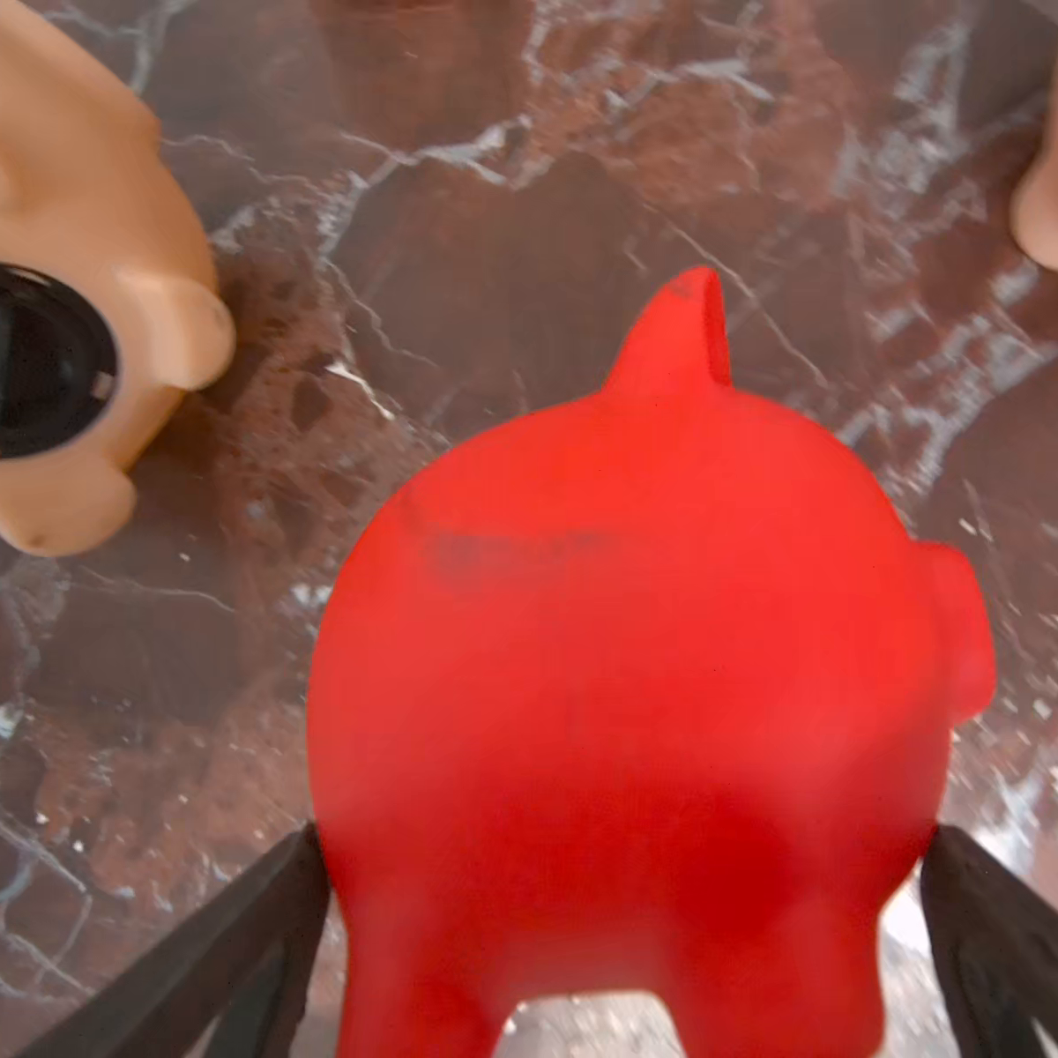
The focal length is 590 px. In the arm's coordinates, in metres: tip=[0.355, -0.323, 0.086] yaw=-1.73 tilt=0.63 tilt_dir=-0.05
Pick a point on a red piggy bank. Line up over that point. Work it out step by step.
Red piggy bank: at (627, 686)
Going straight down, the gripper lands at: (618, 861)
Error right in the image ≈ 0.003 m
Error up in the image ≈ 0.028 m
Image right, in the arm's axes = (cos(yaw), sin(yaw)) = (cos(-1.73), sin(-1.73)) = (-0.159, -0.987)
Image up, in the arm's axes = (-sin(yaw), cos(yaw)) = (0.987, -0.159)
Move = error right × image right + error up × image up = 0.003 × (-0.159, -0.987) + 0.028 × (0.987, -0.159) = (0.027, -0.007) m
Target = tip + move = (0.355, -0.323) + (0.027, -0.007) = (0.382, -0.330) m
Length of the move = √(0.027² + (-0.007)²) = 0.028 m
Lined up before the move (within 0.02 m)? 0.028 ≥ 0.02, so no
